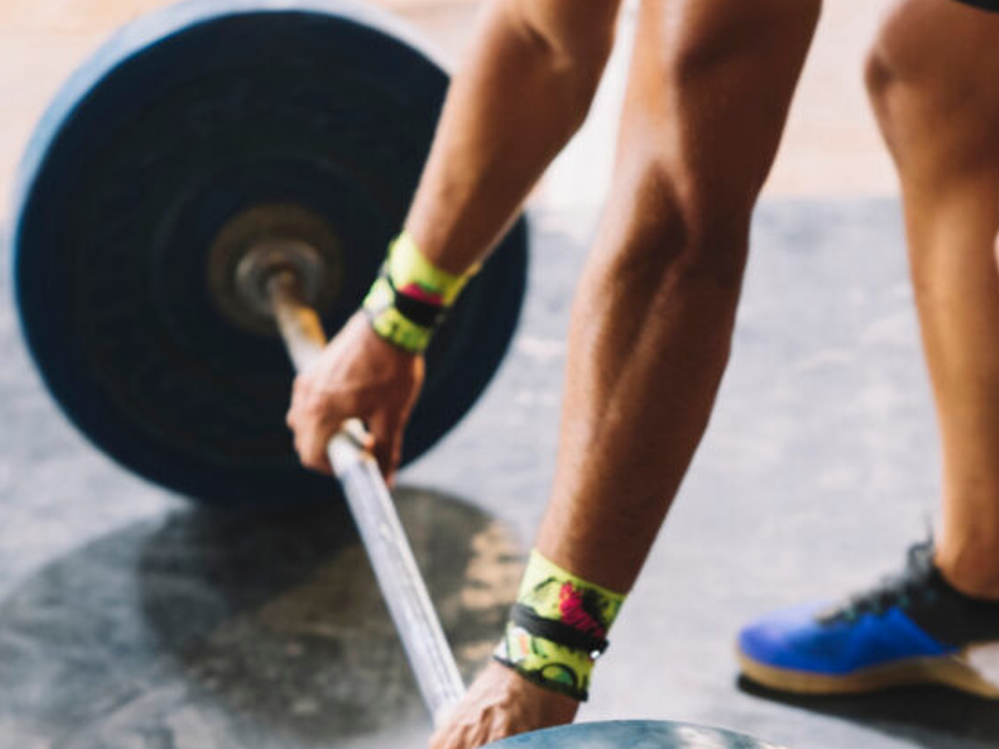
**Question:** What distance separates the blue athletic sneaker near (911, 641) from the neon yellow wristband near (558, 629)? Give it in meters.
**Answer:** It comes to 0.63 metres.

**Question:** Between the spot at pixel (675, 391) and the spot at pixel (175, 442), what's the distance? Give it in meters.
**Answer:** approx 0.85 metres

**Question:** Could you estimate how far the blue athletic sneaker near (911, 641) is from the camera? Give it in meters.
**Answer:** I'd estimate 2.29 metres.

